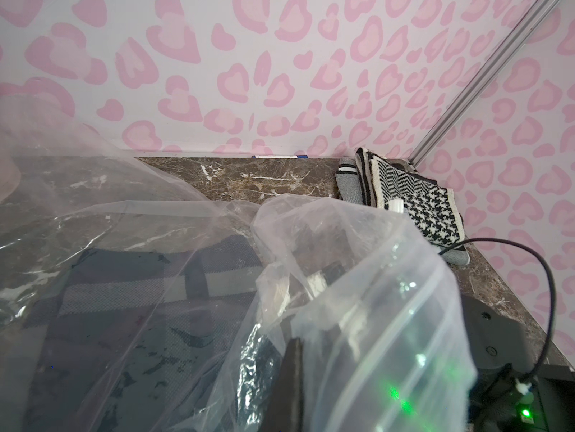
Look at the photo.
Taking 37 centimetres as the threshold, is the point at (430, 99) beyond it from the camera?
=> Yes.
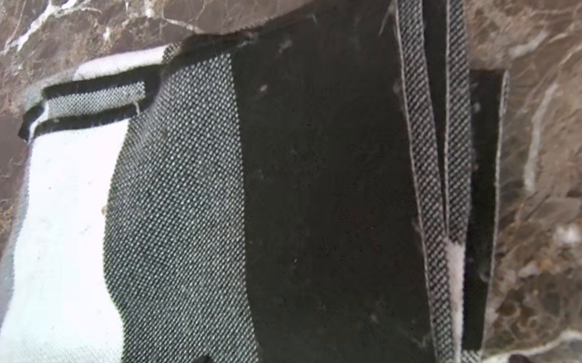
Taking 20 centimetres as the threshold, is the point at (503, 35) beyond it from the camera?
=> No.
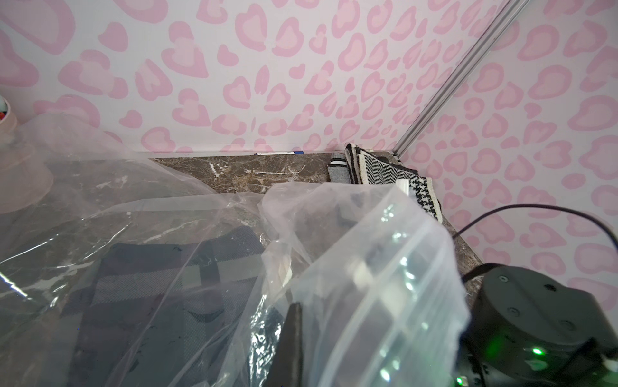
Taking 20 centimetres as the threshold, is the point at (232, 94) beyond it from the camera?
=> Yes.
